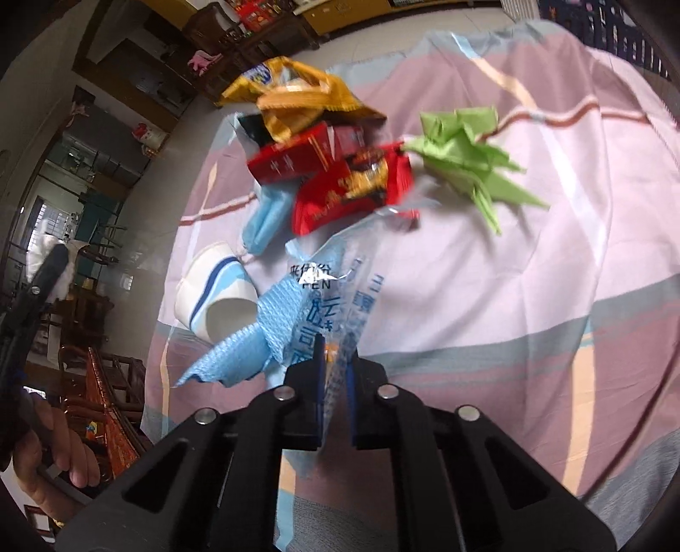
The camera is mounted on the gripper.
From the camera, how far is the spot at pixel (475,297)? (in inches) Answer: That's 5 inches.
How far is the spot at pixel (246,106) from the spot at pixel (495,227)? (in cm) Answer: Straight line: 211 centimeters.
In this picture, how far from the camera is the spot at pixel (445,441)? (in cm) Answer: I'd say 6 centimeters.
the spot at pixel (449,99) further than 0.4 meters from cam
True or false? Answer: False
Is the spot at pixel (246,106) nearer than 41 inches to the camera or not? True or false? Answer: False
